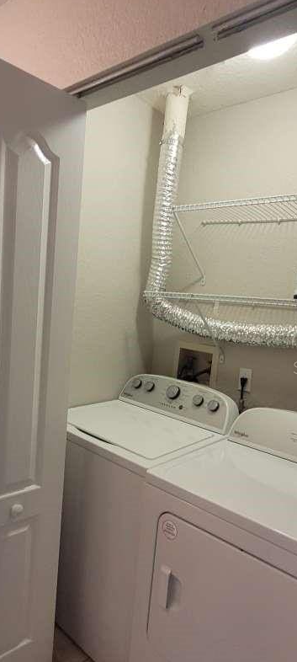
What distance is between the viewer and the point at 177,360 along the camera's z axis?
2.33 metres

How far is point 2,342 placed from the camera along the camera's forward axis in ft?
3.96

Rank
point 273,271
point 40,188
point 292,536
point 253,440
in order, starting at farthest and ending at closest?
point 273,271
point 253,440
point 40,188
point 292,536

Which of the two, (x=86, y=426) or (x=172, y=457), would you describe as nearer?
(x=172, y=457)

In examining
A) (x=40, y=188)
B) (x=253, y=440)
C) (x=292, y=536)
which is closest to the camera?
(x=292, y=536)

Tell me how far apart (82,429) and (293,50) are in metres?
1.73

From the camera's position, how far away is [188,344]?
2.29 metres

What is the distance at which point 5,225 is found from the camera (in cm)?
118

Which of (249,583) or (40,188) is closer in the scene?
(249,583)

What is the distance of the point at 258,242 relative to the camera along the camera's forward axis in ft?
6.72

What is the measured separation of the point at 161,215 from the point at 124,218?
20 cm

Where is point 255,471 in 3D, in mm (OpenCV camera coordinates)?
(372, 490, 1374)

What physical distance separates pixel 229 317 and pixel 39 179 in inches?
48.2

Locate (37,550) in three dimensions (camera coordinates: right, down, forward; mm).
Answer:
(-394, 781, 1391)

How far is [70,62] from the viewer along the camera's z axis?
4.05ft

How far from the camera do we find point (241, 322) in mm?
2065

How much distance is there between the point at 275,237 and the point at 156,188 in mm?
712

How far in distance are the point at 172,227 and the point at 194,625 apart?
5.95ft

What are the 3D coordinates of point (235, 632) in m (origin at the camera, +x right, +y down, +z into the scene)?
(0.24, 0.82, 1.03)

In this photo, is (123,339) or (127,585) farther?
(123,339)

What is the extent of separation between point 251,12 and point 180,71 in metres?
0.27

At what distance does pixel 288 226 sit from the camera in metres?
1.95

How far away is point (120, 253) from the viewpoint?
2.16 metres
